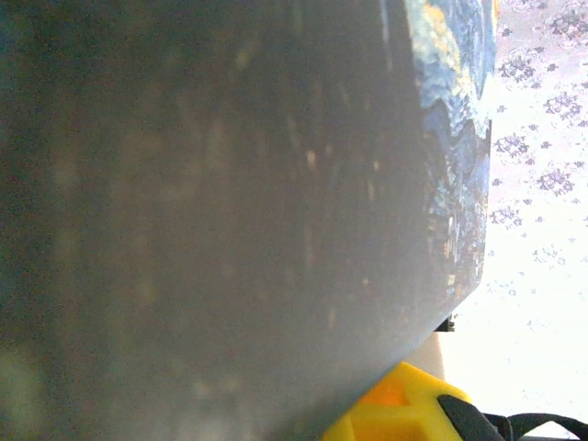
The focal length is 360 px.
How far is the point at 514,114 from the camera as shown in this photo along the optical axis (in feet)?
4.35

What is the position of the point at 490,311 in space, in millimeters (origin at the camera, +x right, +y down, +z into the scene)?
(744, 353, 1389)

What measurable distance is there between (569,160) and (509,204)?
248mm

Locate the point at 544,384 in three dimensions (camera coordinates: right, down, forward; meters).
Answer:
(0.930, 0.618, 1.348)

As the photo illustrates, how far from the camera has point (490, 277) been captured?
4.558 ft

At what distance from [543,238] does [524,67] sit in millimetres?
631

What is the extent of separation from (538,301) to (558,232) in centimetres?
26.8

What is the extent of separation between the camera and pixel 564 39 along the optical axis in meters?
1.25

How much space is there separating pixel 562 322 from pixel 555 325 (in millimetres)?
29

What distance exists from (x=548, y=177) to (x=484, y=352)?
0.70 metres

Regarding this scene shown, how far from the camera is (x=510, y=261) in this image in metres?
1.37

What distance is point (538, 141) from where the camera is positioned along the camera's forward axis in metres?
1.31

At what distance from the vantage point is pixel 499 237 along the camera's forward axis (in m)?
1.38

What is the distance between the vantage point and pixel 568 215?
4.298ft

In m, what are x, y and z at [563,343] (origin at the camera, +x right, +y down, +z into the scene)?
(0.989, 0.455, 1.329)

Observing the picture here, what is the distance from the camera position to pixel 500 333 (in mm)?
1380

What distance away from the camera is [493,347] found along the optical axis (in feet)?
4.55
